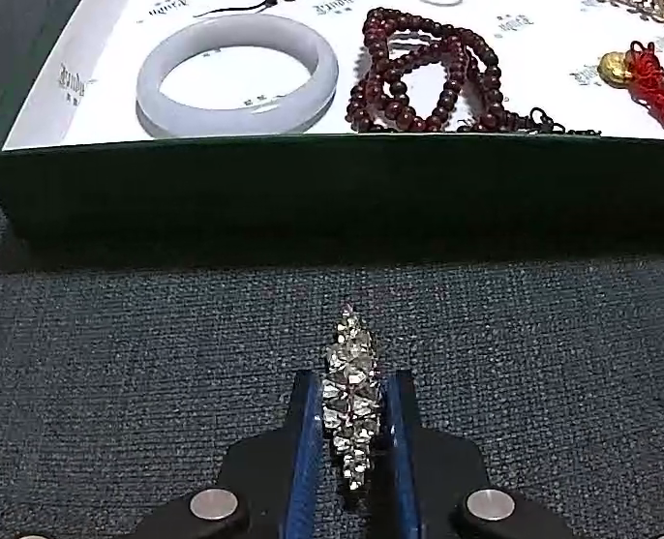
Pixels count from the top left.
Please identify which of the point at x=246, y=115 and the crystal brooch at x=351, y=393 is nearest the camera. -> The crystal brooch at x=351, y=393.
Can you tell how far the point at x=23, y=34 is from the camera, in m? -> 0.23 m.
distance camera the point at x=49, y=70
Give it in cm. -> 17 cm.
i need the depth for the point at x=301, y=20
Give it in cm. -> 23 cm.
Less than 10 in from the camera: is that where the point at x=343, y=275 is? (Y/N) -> Y.
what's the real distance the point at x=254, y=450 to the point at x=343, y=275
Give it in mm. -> 68 mm.
